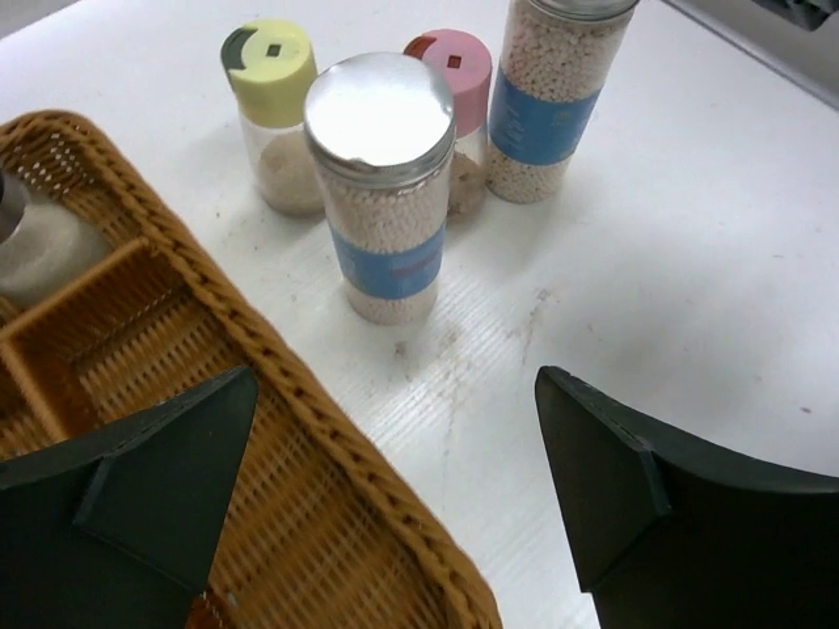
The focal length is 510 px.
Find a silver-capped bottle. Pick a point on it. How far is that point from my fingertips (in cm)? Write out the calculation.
Where the fingertips would meet: at (393, 378), depth ≈ 14.9 cm
Silver-capped bottle: at (380, 184), depth ≈ 19.1 cm
Forward = object depth - fingertip depth = 19.1 - 14.9 = 4.2 cm
Right of the fingertips ≈ -0.6 cm
Down from the fingertips ≈ -6.8 cm
Straight-line distance = √(forward² + right² + down²) = √(4.2² + (-0.6)² + (-6.8)²) = 8.0 cm
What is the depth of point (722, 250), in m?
0.338
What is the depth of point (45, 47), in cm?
41.2
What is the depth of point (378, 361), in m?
0.308
